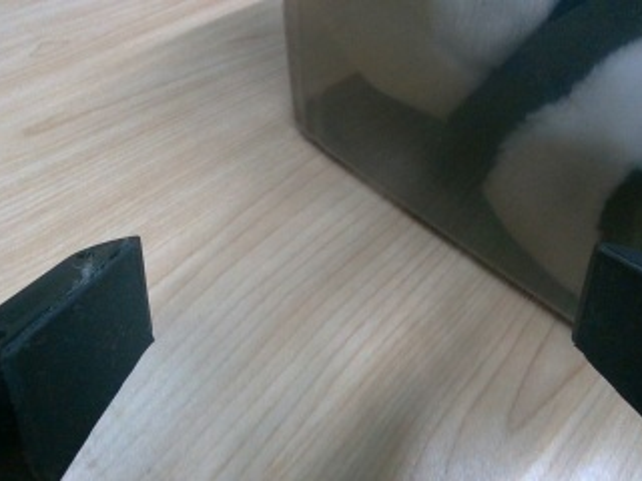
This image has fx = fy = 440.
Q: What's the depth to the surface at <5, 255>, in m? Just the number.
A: 0.160
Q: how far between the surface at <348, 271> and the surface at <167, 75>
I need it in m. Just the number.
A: 0.147
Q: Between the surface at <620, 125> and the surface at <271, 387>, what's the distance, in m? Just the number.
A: 0.123
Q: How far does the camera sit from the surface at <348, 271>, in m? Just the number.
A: 0.167
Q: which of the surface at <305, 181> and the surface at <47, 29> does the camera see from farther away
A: surface at <47, 29>
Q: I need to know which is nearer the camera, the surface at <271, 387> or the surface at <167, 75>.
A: surface at <271, 387>
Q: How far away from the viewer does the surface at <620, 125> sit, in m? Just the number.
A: 0.108
